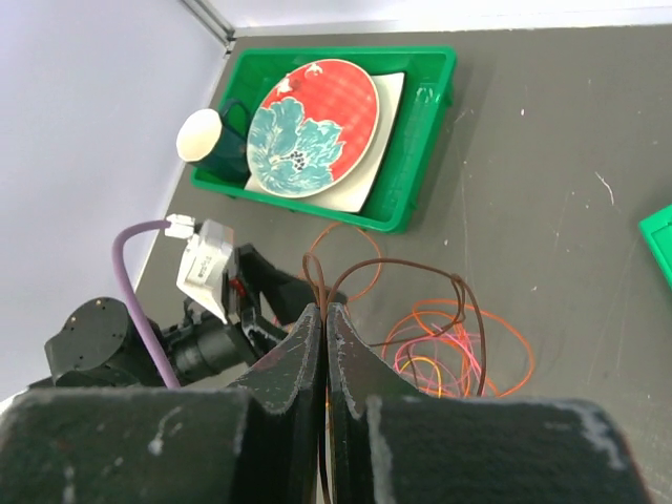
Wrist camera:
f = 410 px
Q: What's the z-distance of the spot at (269, 75) from the camera in mm? A rough figure will do.
A: ~699 millimeters
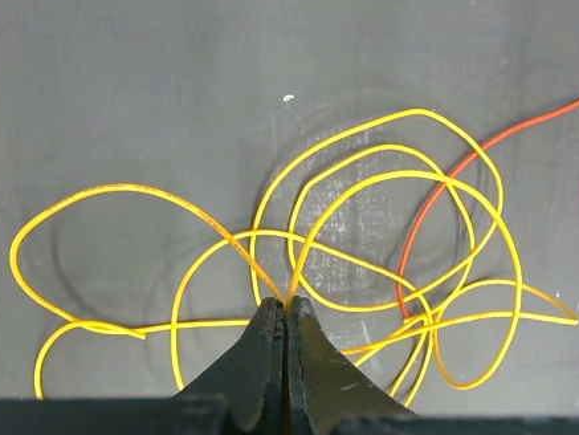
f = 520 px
Q: What's the z-distance of the spot at (92, 195) from the camera in mm? A rough figure will do.
A: ~183 millimeters
